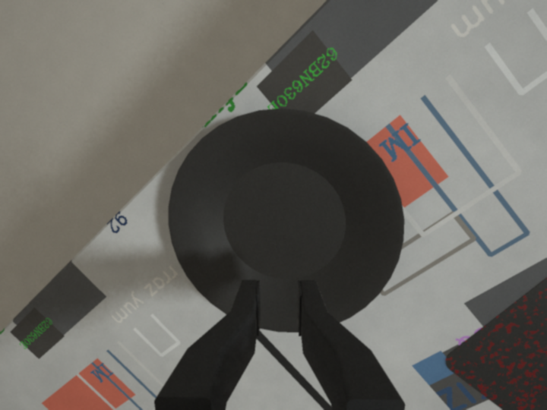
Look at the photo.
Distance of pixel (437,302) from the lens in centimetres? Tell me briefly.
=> Pixel (437,302) is at a depth of 22.1 centimeters.
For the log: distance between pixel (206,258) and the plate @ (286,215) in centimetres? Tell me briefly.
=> distance from pixel (206,258) to the plate @ (286,215) is roughly 6.8 centimeters
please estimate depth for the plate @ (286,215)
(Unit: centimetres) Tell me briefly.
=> Relative to the camera, the plate @ (286,215) sits at a depth of 21.6 centimeters.
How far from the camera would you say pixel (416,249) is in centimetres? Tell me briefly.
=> The distance from the camera to pixel (416,249) is 21.3 centimeters.
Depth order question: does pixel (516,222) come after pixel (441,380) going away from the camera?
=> No.
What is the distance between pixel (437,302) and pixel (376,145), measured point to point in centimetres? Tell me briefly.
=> Measured in 3D, the distance from pixel (437,302) to pixel (376,145) is 12.3 centimeters.
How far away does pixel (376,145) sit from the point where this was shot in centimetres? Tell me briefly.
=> Pixel (376,145) is at a depth of 19.8 centimeters.
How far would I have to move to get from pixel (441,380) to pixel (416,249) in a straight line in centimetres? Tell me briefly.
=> The real-world distance between pixel (441,380) and pixel (416,249) is approximately 11.3 centimeters.
